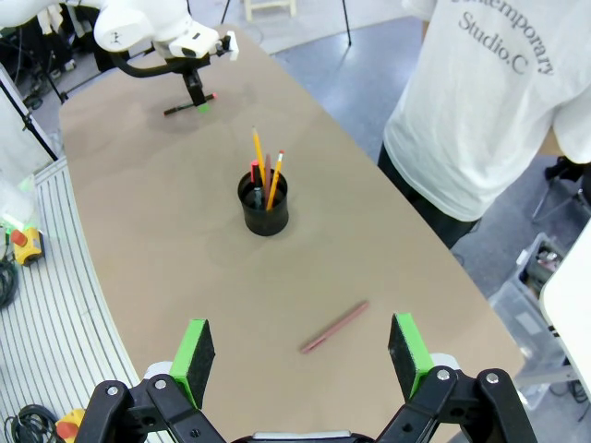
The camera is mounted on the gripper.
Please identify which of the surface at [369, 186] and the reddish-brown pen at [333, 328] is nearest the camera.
reddish-brown pen at [333, 328]
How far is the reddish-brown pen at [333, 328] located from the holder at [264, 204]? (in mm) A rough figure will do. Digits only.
243
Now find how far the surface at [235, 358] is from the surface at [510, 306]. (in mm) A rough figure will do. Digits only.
1429
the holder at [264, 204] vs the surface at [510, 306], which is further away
surface at [510, 306]
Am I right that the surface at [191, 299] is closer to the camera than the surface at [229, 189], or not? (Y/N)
Y
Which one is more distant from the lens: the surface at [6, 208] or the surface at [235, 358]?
surface at [6, 208]
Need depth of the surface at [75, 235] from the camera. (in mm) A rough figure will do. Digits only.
749
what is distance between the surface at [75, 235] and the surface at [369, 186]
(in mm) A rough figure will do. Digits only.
738
